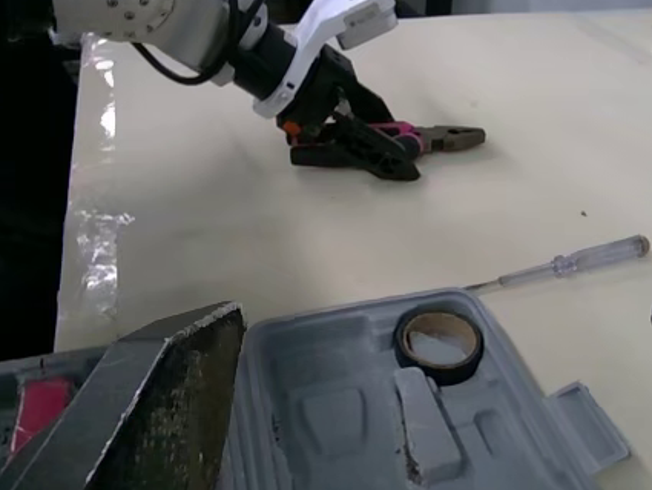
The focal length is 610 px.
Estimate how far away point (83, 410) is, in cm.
6.2
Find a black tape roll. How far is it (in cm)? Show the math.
Pixel: (448, 331)
Edge pixels: (398, 324), (480, 363)
Size in pixels = √((480 − 398)² + (363 − 324)²) = 91 px
Real size ≈ 4.4 cm
Distance = focal length × real size ÷ size in pixels = 610 × 4.4 ÷ 91 = 29.5 cm
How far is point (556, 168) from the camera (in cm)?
45.2
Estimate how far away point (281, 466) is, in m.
0.233
